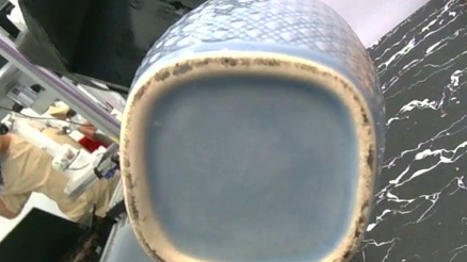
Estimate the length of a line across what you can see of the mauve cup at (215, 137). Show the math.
True size: about 4.6 cm
Opposite edges: (121, 137), (383, 137)
Size in the image = 383 - 121 = 262 px
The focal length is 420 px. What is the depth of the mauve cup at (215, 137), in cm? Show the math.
Distance from the camera = focal length * true size / size in the image = 420 * 4.6 / 262 = 7.4 cm
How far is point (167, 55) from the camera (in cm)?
7.1
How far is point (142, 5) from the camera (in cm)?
21.1
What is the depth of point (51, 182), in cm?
142.1
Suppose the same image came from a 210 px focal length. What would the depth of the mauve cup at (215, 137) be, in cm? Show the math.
Distance from the camera = focal length * true size / size in the image = 210 * 4.6 / 262 = 3.7 cm
